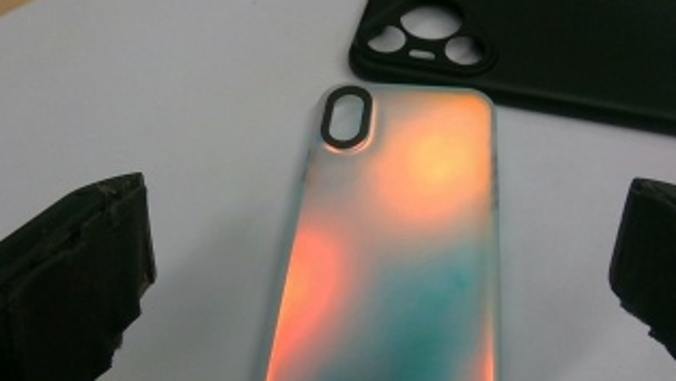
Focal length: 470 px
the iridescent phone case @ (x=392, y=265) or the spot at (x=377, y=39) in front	the iridescent phone case @ (x=392, y=265)
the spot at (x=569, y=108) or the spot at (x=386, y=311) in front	the spot at (x=386, y=311)
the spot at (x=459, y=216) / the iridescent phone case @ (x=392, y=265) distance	3.1 cm
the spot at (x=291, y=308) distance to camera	15.8 cm
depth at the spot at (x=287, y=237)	17.9 cm
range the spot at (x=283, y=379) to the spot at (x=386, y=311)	3.9 cm
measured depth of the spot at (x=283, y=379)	14.8 cm
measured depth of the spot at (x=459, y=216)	16.9 cm
